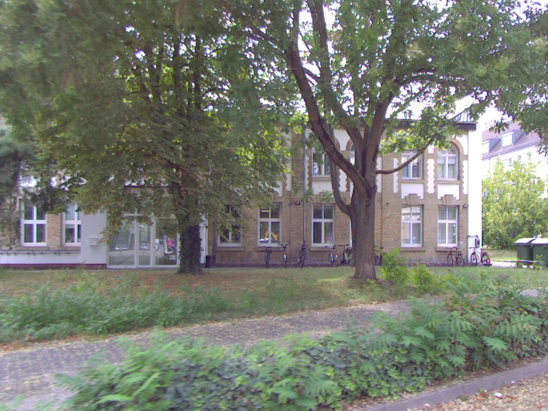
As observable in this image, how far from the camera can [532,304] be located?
197 inches

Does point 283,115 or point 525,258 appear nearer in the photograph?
point 283,115

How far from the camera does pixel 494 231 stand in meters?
39.0

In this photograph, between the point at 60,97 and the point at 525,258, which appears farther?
the point at 525,258

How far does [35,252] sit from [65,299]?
1664 centimetres

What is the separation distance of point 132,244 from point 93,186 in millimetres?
11696

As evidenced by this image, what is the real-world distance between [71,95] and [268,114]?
2139 mm

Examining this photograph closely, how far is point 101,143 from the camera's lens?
10.9m

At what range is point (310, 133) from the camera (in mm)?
9918

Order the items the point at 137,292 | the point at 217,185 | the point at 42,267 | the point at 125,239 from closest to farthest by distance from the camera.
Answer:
1. the point at 137,292
2. the point at 217,185
3. the point at 42,267
4. the point at 125,239

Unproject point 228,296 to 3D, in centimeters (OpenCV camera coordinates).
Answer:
(-91, 178, 940)

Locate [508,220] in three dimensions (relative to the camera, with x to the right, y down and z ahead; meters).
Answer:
(20.28, 1.21, 38.33)

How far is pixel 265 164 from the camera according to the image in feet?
56.3

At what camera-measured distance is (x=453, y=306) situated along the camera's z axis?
4347 mm

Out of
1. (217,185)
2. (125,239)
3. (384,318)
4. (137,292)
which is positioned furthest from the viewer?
(125,239)

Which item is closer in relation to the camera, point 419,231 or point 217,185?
point 217,185

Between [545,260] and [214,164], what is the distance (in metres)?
15.6

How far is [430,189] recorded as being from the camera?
25.3 metres

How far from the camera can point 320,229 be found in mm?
25038

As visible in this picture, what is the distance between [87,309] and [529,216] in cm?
3993

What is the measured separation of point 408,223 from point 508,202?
18.9 metres

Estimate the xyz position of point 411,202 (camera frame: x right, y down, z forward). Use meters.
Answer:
(7.89, -0.15, 25.83)

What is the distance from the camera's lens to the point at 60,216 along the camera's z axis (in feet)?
79.9
